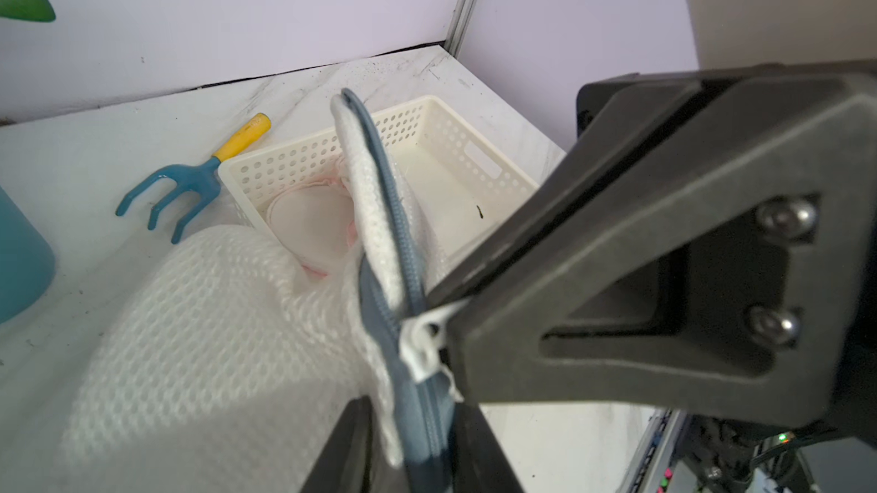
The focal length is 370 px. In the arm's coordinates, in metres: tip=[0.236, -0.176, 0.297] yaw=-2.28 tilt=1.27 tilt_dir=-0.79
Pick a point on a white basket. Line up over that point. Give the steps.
White basket: at (307, 157)
Spot straight below the gripper: (417, 420)
Gap right in the image ≈ -0.085 m
Gap up in the image ≈ 0.341 m
Image right, in the arm's axes = (cos(yaw), sin(yaw)) = (cos(-2.28), sin(-2.28)) = (-0.651, -0.759)
Image up, in the arm's axes = (-sin(yaw), cos(yaw)) = (0.759, -0.651)
Move = gap right × image right + gap up × image up = -0.085 × (-0.651, -0.759) + 0.341 × (0.759, -0.651) = (0.314, -0.157) m
Goal = tip + move = (0.236, -0.176) + (0.314, -0.157) = (0.550, -0.333) m
Length of the move = √(0.314² + (-0.157)²) = 0.351 m
Lined up already (within 0.02 m)? 0.351 ≥ 0.02, so no
